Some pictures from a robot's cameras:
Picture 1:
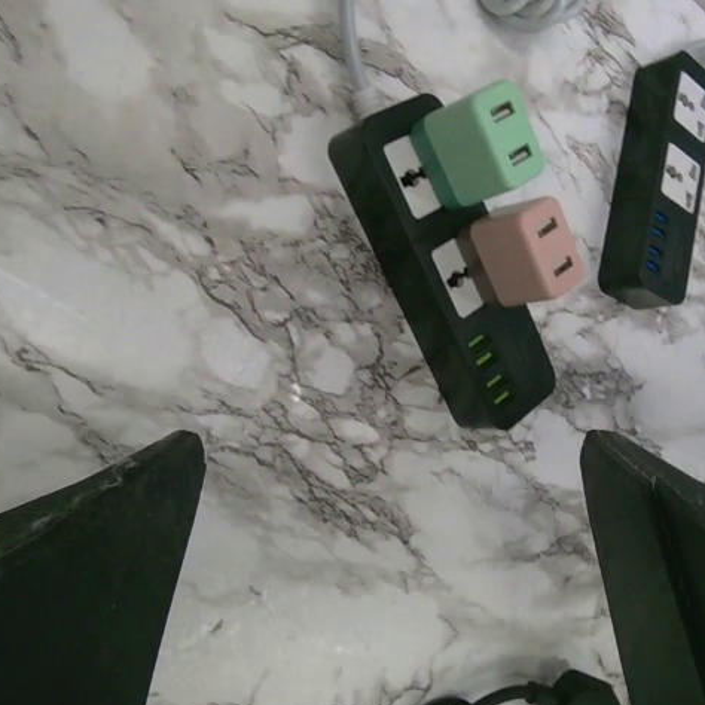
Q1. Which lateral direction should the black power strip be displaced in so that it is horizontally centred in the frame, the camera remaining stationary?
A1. Left.

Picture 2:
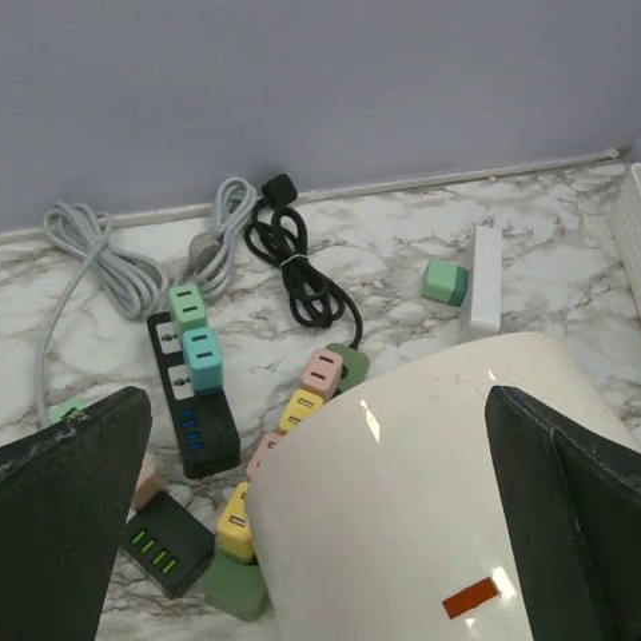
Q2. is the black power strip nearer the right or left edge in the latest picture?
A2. Left.

